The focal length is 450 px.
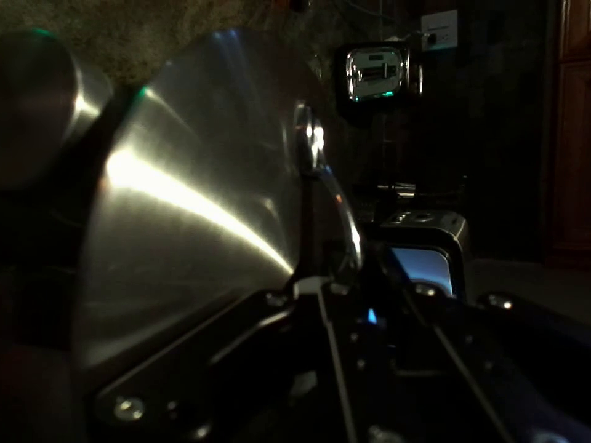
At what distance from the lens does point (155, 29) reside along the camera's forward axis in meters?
0.56

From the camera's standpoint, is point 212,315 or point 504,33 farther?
point 504,33

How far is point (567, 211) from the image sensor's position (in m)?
1.12

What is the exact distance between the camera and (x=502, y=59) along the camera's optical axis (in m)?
1.41

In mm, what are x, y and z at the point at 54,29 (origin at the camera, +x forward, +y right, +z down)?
(433, -237, -189)

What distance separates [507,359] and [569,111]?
117.0 centimetres

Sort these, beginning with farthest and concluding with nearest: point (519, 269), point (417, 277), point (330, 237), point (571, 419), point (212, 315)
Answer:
point (519, 269), point (417, 277), point (330, 237), point (212, 315), point (571, 419)

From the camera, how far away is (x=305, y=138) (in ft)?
0.50

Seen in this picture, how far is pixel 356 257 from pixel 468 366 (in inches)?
2.56

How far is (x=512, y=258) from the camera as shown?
1.47 meters

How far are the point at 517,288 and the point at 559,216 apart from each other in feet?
0.66

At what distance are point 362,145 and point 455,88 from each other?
0.37 m

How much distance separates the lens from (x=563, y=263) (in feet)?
3.77

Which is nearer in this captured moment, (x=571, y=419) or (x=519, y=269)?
(x=571, y=419)

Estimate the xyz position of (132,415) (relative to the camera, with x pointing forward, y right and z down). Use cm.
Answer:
(8.0, -3.0, 3.5)

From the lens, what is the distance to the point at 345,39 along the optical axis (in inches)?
47.97

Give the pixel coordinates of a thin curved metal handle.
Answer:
(347,215)

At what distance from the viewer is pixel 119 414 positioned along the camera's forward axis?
0.08 m
